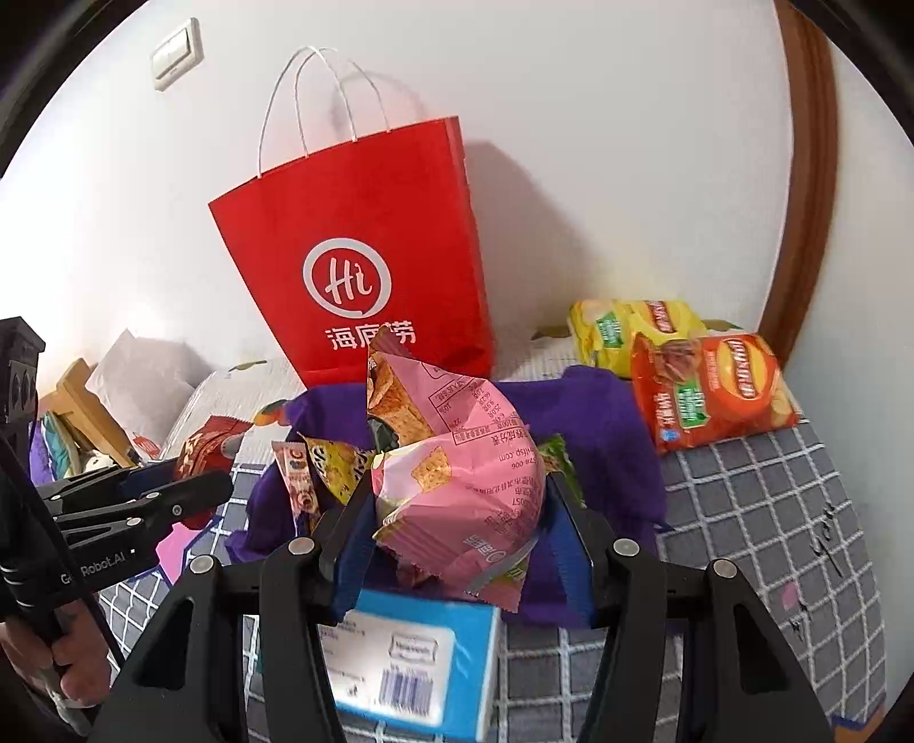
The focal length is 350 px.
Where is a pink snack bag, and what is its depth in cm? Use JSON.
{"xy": [458, 475], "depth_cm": 9.4}
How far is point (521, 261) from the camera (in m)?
0.40
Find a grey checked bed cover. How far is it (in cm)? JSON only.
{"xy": [753, 501], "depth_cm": 22.4}
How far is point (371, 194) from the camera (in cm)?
23.3
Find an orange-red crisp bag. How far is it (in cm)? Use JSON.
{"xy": [712, 388], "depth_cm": 26.7}
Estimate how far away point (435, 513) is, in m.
0.08
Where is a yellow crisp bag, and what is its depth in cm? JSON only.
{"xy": [604, 326], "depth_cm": 34.6}
